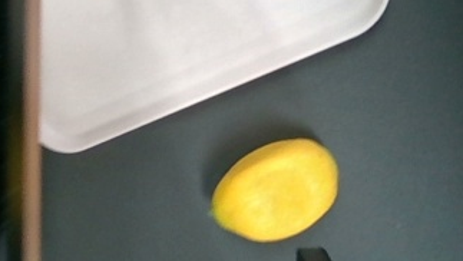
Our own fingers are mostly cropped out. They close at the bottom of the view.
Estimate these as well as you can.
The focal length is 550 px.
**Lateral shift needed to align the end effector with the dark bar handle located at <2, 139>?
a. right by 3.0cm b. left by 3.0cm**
b. left by 3.0cm

